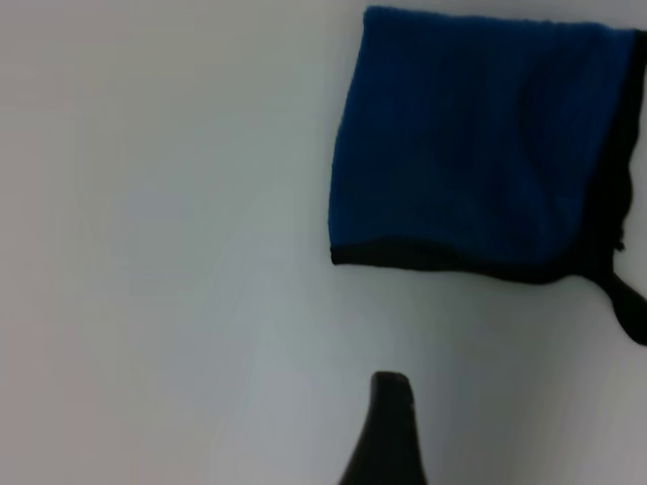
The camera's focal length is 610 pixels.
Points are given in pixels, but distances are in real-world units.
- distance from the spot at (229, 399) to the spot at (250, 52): 16.4 cm
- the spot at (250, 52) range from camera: 28.1 cm
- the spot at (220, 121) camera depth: 28.4 cm
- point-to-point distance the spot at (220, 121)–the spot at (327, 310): 10.1 cm
